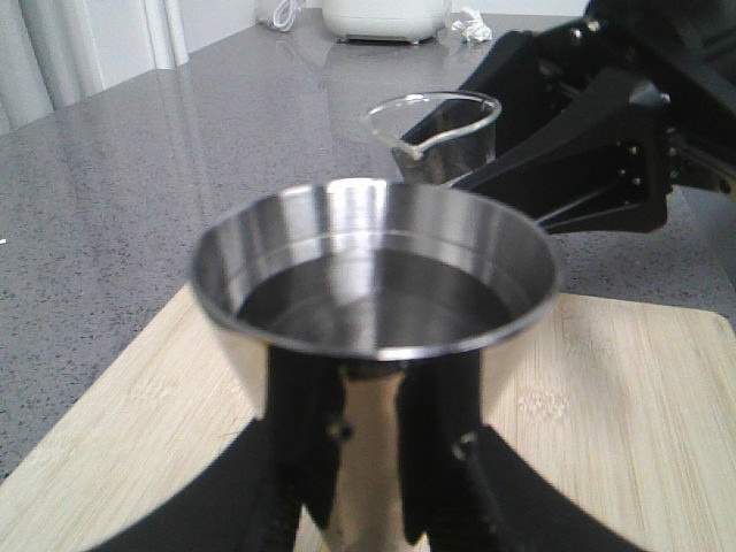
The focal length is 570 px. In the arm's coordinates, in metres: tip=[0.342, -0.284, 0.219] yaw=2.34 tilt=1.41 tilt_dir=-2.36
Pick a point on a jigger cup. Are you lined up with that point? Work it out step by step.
Jigger cup: pixel (374, 307)
Where the gripper would land if lowered straight down: (366, 414)
Gap right in the image ≈ 0.002 m
Gap up in the image ≈ -0.002 m
Image right, in the arm's axes = (cos(yaw), sin(yaw)) = (cos(2.34), sin(2.34)) = (-0.696, 0.718)
Image up, in the arm's axes = (-sin(yaw), cos(yaw)) = (-0.718, -0.696)
Move = gap right × image right + gap up × image up = 0.002 × (-0.696, 0.718) + (-0.002) × (-0.718, -0.696) = (0.000, 0.003) m
New position = tip + move = (0.342, -0.284) + (0.000, 0.003) = (0.342, -0.281) m
Length of the move = √(0.000² + 0.003²) = 0.003 m
Lined up (within 0.02 m)? 0.003 < 0.02, so yes
